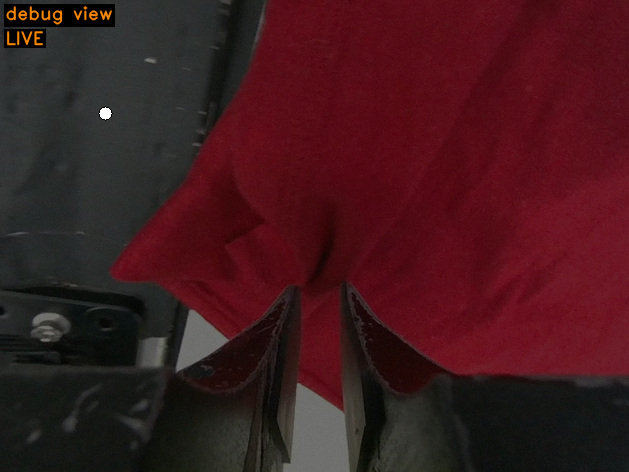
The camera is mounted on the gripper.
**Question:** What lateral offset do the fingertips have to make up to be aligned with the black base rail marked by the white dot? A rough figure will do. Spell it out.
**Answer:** Seventy-four millimetres to the left

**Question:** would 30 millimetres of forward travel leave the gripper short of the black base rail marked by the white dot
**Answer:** Yep

